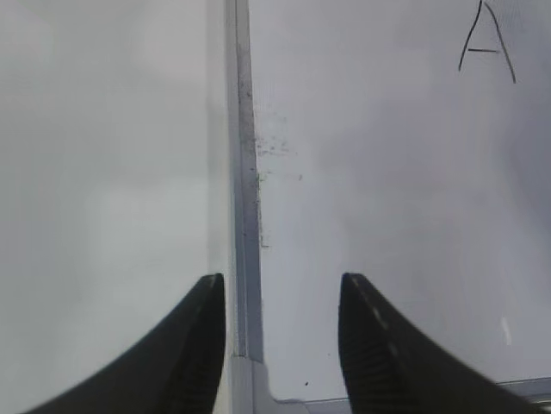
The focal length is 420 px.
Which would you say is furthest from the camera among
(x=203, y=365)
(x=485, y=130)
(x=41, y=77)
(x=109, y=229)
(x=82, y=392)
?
(x=485, y=130)

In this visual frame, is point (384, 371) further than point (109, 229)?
No

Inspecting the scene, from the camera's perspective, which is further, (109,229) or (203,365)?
(109,229)

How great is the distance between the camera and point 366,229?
302 millimetres

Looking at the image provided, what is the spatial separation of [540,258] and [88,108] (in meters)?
0.351

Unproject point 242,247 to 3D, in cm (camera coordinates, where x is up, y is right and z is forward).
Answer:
(-3.6, -2.2, 27.9)

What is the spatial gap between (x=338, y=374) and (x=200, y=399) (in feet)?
0.654

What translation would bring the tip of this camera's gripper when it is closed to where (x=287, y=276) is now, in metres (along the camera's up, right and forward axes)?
(-0.023, 0.005, 0.158)

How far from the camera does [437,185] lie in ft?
1.071

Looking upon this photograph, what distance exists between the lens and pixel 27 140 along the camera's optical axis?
279mm

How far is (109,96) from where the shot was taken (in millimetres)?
301

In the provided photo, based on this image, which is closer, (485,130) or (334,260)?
(334,260)

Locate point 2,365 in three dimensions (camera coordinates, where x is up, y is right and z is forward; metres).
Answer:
(-0.096, -0.153, 0.238)

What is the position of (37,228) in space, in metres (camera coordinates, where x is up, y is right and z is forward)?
(-0.022, -0.147, 0.264)

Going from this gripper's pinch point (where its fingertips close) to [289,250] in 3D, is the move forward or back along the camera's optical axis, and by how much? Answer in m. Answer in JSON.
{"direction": "forward", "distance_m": 0.164}

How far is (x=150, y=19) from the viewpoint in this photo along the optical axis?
0.328m

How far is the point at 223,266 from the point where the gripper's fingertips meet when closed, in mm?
165

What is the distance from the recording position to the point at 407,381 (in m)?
0.069

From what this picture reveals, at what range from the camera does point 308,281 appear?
28.1 cm

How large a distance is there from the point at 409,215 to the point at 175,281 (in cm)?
17.3

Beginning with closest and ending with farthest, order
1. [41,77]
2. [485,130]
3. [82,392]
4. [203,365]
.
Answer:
[82,392]
[203,365]
[41,77]
[485,130]

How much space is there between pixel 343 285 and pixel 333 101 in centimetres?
24.1

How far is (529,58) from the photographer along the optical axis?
15.39 inches

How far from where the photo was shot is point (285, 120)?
315mm

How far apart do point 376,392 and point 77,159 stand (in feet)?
0.841

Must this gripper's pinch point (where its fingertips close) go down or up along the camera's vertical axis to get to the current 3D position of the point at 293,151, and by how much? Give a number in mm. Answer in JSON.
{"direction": "up", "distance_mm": 62}

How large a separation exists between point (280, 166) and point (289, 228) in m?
0.046
